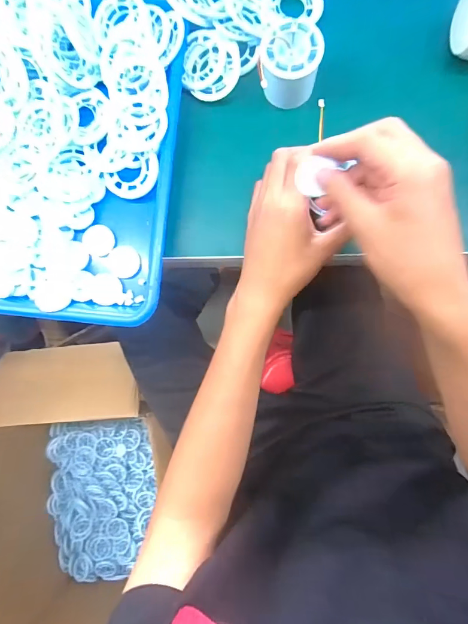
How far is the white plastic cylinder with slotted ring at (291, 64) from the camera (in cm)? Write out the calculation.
Endpoints: (291, 19), (291, 109)
Actual span ≈ 8.5 cm
Span in pixels = 109 − 19 = 90 px
Focal length ≈ 370 px
Distance = focal length × actual span / span in pixels = 370 × 8.5 / 90 = 34.9 cm
